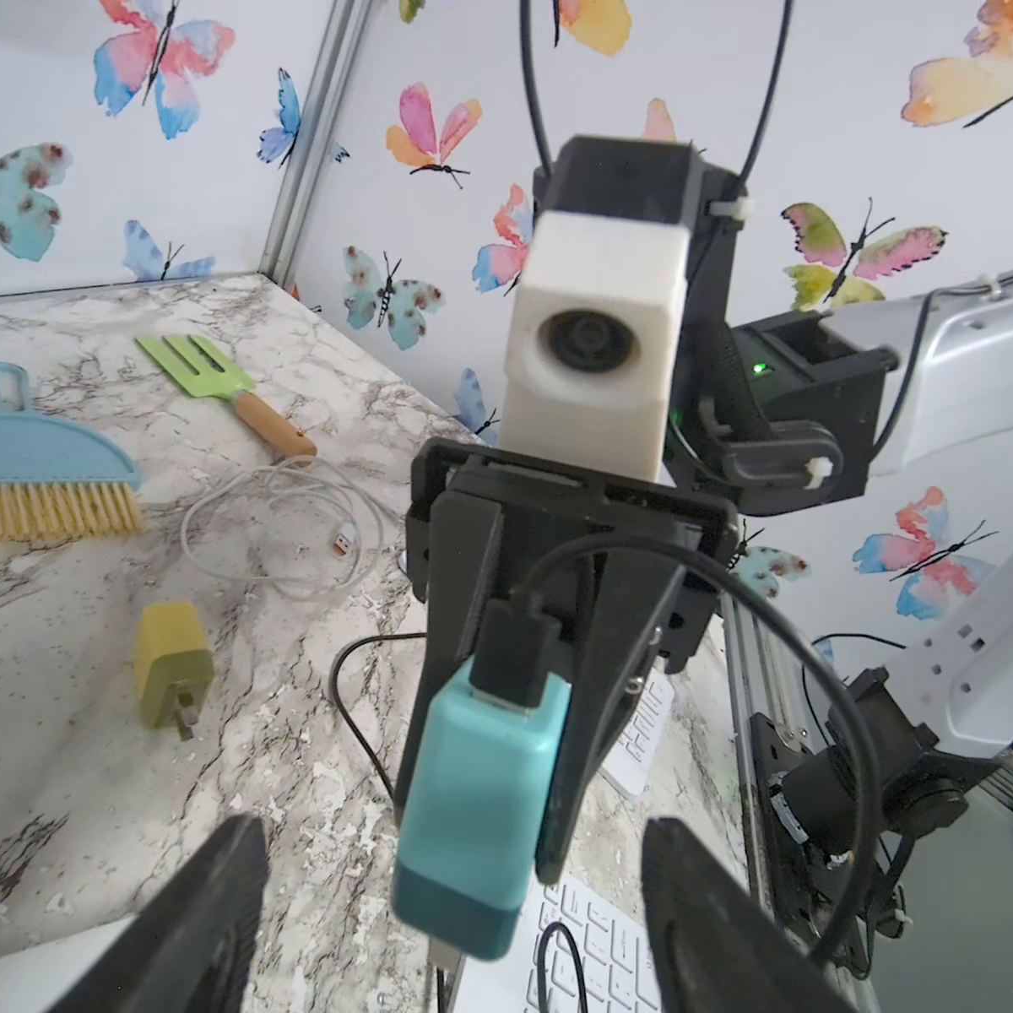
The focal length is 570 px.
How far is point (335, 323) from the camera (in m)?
0.818
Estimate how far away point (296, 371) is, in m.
0.612
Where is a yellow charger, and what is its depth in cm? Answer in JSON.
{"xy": [170, 663], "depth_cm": 27.8}
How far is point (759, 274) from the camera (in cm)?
60.4
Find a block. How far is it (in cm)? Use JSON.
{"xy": [476, 809], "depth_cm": 10.2}
